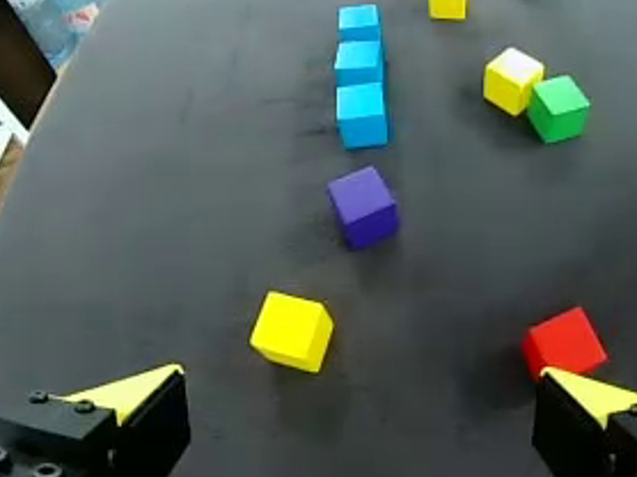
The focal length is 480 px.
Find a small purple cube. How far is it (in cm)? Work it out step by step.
Pixel: (365, 205)
Edge pixels: (352, 172), (377, 239)
Apparent size = sqrt((377 - 352)^2 + (239 - 172)^2) = 72 px
True size ≈ 4.0 cm
Distance = focal length * true size / apparent size = 480 * 4.0 / 72 = 26.7 cm
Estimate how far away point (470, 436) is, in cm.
21.5
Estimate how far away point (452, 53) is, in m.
0.368
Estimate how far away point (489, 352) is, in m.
0.239
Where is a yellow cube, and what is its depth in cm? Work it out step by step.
Pixel: (294, 326)
Edge pixels: (282, 364), (302, 298)
Apparent size = sqrt((302 - 282)^2 + (364 - 298)^2) = 69 px
True size ≈ 3.5 cm
Distance = focal length * true size / apparent size = 480 * 3.5 / 69 = 24.3 cm
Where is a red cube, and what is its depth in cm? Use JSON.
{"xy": [562, 342], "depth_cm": 20.8}
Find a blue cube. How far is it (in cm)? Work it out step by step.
Pixel: (360, 102)
Edge pixels: (357, 86), (365, 148)
Apparent size = sqrt((365 - 357)^2 + (148 - 86)^2) = 63 px
True size ≈ 4.1 cm
Distance = focal length * true size / apparent size = 480 * 4.1 / 63 = 31.2 cm
